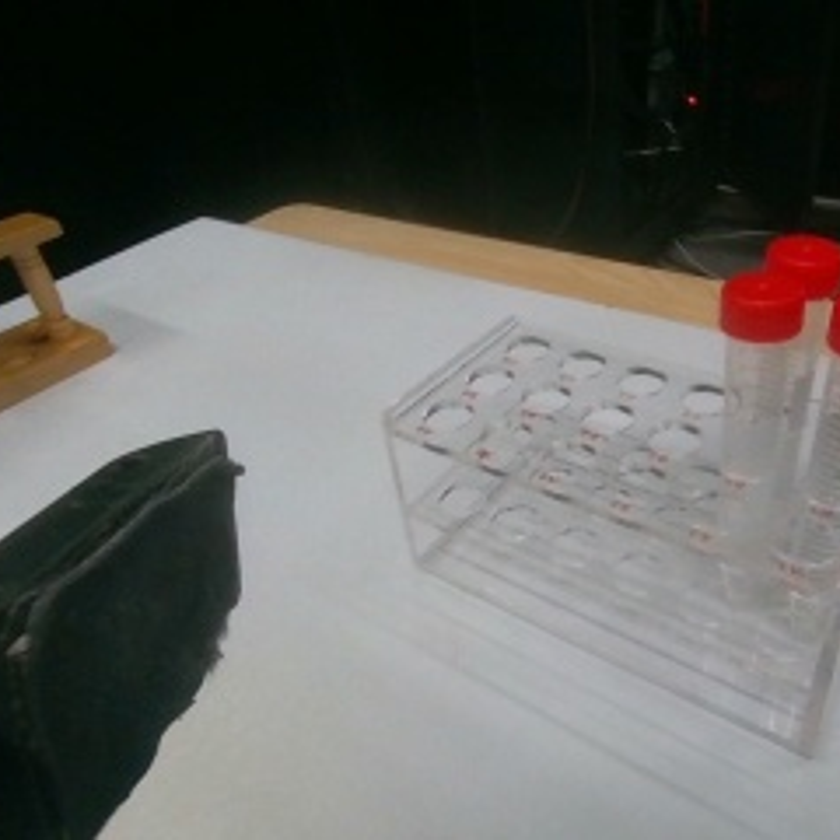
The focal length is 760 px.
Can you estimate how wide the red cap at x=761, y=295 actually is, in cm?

Roughly 1.9 centimetres

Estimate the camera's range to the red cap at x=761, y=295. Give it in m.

Roughly 0.187 metres

